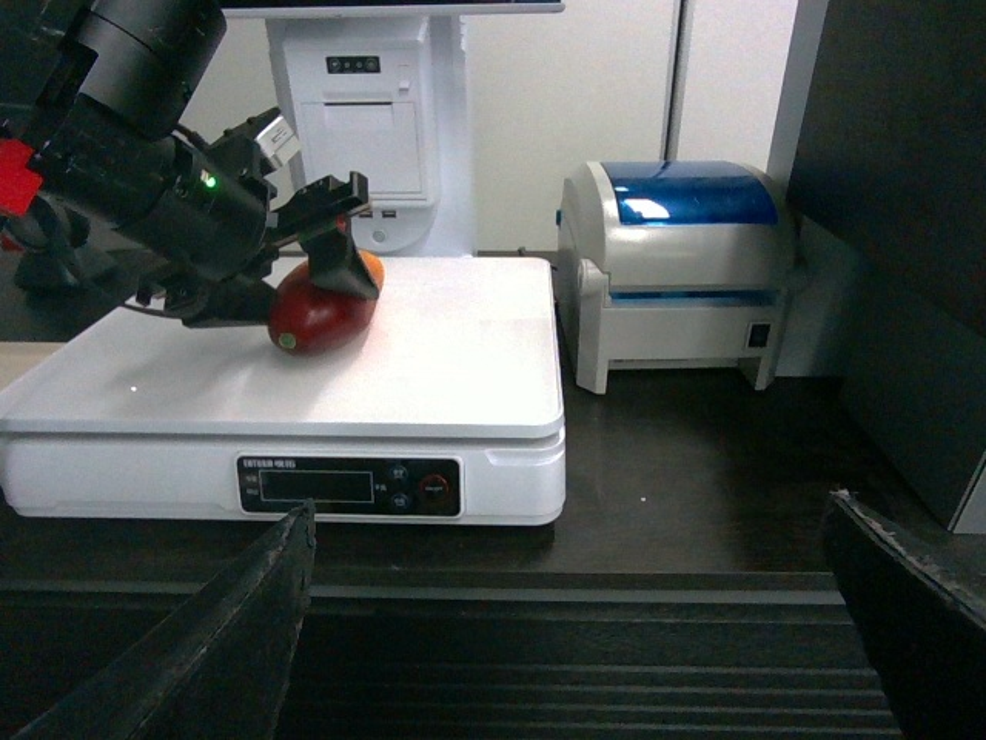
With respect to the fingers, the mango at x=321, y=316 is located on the left.
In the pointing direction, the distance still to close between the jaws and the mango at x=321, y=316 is 25.3 cm.
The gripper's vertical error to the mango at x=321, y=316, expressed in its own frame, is 7.6 cm down.
